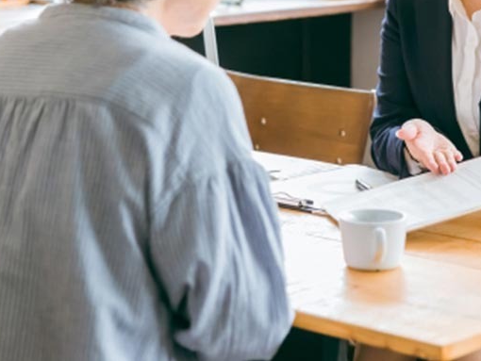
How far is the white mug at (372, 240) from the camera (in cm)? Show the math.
Opposite edges: (341, 239), (406, 239)
Physical size parallel to the image plane ≈ 8.5 cm
Size in pixels = 406 - 341 = 65 px
Focal length ≈ 1360 px
Depth = focal length × physical size / size in pixels = 1360 × 8.5 / 65 = 177.8 cm
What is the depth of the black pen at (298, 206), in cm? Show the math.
Opposite edges: (276, 201), (315, 209)
Physical size parallel to the image plane ≈ 6.3 cm
Size in pixels = √((315 - 276)² + (209 - 201)²) = 40 px
Depth = focal length × physical size / size in pixels = 1360 × 6.3 / 40 = 214.2 cm
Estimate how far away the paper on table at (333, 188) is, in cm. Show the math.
Opposite edges: (275, 199), (388, 173)
Physical size parallel to the image plane ≈ 19.3 cm
Size in pixels = √((388 - 275)² + (199 - 173)²) = 116 px
Depth = focal length × physical size / size in pixels = 1360 × 19.3 / 116 = 226.3 cm
